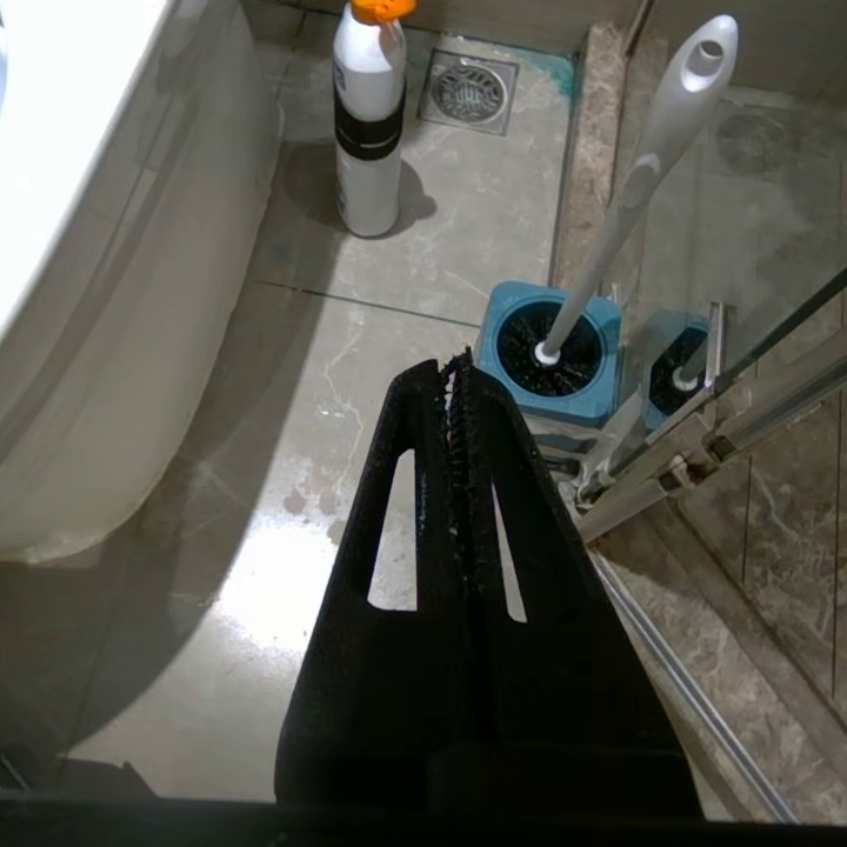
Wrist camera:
The spot occupied by the cleaner at (359, 133) is where the floor drain at (468, 86) needs to end up; what move in the camera's left/right, up/down and forward/back directions gets it there? Use mm. Use signs: + is left and up and forward.
119, -133, -209

Is the floor drain wider than 49 millimeters in width?
yes

